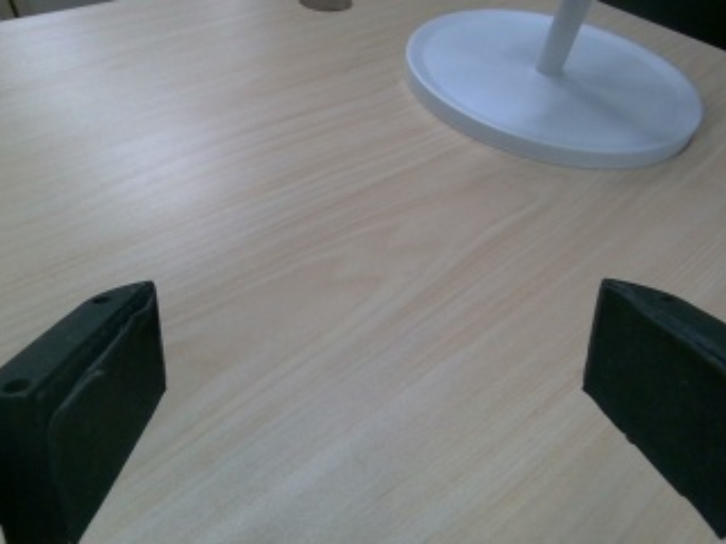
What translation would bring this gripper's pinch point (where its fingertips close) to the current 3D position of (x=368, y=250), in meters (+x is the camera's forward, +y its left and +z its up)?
(0.128, -0.001, 0.018)

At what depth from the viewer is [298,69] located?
354mm

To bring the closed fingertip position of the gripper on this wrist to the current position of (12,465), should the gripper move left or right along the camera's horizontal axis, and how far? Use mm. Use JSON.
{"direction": "left", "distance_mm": 43}

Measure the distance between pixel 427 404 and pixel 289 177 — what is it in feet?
0.48

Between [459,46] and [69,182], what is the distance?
29.0 centimetres

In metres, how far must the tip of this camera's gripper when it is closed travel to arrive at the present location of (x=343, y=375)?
0.09

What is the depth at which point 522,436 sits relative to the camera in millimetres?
188

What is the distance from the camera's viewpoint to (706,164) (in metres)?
0.33

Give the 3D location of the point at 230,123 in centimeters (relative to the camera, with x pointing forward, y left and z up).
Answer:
(29.9, 8.2, 9.2)

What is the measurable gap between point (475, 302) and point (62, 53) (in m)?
0.33

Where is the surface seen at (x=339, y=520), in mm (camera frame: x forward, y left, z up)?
(160, 8, -81)

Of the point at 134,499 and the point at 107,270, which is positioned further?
the point at 107,270

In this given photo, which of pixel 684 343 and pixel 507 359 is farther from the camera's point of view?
pixel 507 359

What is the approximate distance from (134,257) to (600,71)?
0.35 meters

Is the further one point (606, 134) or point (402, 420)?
point (606, 134)

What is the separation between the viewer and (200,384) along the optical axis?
185 millimetres

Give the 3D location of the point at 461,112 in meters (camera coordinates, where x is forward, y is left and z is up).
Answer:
(0.316, -0.062, 0.101)

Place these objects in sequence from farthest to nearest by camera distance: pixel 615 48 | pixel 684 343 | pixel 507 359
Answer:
pixel 615 48 > pixel 507 359 > pixel 684 343

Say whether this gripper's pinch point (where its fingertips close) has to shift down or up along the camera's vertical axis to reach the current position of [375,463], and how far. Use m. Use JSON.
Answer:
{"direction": "down", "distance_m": 0.060}

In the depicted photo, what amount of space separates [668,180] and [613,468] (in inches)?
7.94

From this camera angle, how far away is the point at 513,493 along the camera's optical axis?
17.4 cm

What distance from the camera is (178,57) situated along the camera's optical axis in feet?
1.14

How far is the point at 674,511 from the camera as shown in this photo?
17.7cm

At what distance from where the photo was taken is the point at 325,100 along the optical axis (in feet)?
1.08

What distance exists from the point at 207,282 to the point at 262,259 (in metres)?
0.03

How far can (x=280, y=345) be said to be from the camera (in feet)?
0.66

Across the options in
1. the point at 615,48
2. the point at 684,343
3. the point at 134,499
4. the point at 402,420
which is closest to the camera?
the point at 684,343
